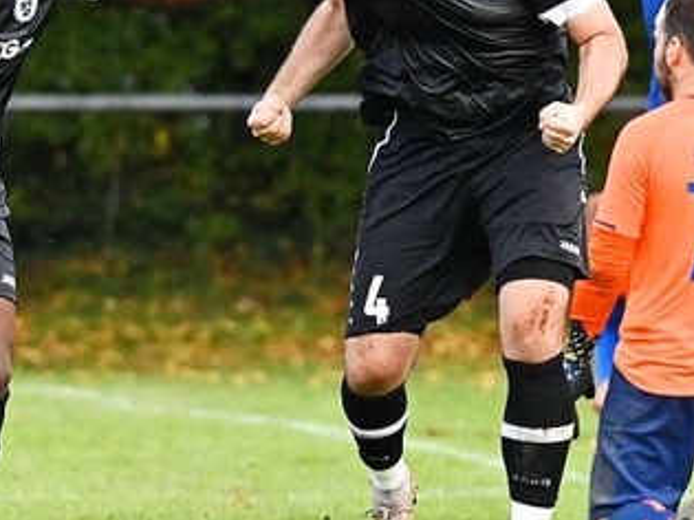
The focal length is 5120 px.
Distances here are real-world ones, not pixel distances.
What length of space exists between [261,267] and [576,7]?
25.6m

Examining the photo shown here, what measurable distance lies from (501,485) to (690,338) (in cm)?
482

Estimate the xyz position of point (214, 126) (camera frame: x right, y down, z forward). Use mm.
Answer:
(-1049, -1058, 40620)

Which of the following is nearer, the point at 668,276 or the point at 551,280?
the point at 551,280

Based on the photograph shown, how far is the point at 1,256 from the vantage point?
1468cm

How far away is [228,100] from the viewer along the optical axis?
34555 millimetres

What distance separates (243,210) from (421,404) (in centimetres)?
1293

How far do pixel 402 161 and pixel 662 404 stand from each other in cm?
221

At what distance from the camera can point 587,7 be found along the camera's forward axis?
1462 cm

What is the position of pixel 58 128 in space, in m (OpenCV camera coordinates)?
(-2.22, -1.01, 39.41)

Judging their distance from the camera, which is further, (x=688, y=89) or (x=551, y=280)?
(x=688, y=89)

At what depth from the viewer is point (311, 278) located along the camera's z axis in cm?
3957

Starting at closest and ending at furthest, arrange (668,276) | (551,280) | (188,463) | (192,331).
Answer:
(551,280) < (668,276) < (188,463) < (192,331)

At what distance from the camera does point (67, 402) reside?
27.6 m

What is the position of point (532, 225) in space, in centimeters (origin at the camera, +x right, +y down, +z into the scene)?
(52, -10, 1442)

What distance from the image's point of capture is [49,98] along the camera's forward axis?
36091mm

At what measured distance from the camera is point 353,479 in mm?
21778

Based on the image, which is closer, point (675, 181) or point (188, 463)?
point (675, 181)

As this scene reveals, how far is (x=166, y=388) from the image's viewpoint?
29702 mm

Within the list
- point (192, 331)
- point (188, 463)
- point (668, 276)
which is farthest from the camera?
point (192, 331)

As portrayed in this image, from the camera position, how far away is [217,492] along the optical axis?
20921 millimetres

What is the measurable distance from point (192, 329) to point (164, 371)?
11.3 ft

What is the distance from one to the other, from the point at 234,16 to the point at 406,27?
84.9ft
